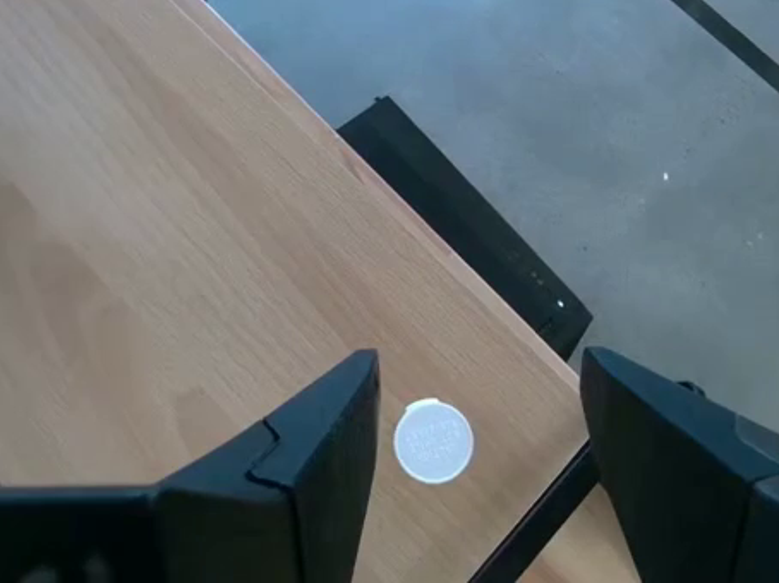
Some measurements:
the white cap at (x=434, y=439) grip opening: 34 mm
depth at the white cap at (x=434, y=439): 244 mm
